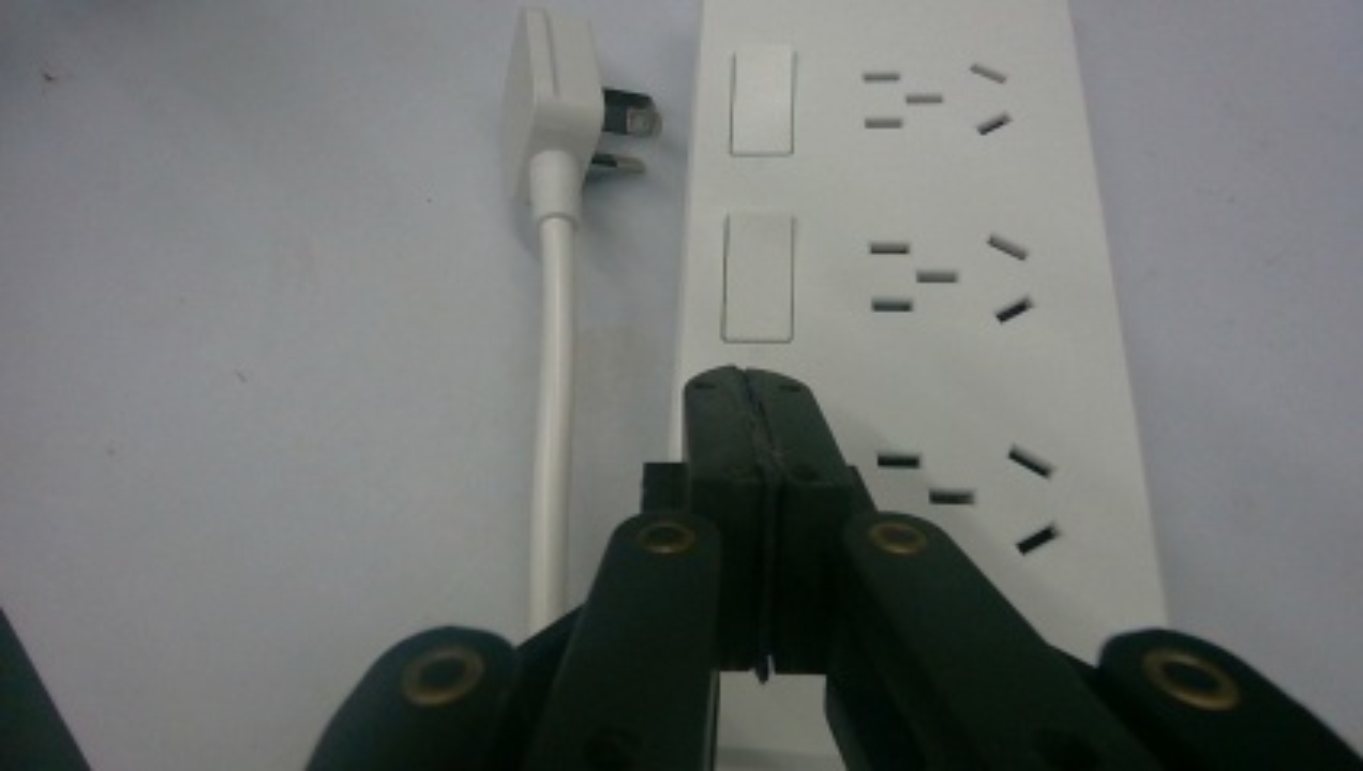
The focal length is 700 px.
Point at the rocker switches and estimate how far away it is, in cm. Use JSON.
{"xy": [760, 277], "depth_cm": 13.9}
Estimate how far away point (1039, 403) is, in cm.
12.6
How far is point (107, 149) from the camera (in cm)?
20.3
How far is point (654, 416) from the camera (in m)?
0.158
